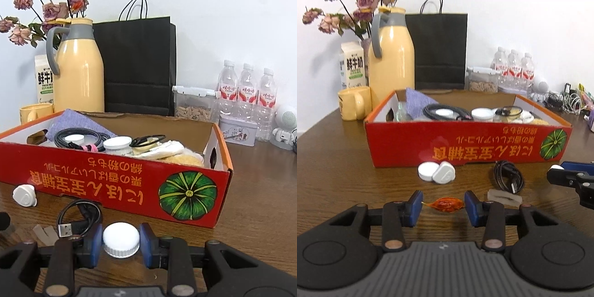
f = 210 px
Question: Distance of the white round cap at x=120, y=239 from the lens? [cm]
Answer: ~12.0 cm.

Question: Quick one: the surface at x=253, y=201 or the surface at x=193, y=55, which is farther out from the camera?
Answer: The surface at x=193, y=55.

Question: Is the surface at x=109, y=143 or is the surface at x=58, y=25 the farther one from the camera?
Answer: The surface at x=58, y=25.

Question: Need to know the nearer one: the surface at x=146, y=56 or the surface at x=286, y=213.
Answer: The surface at x=286, y=213.

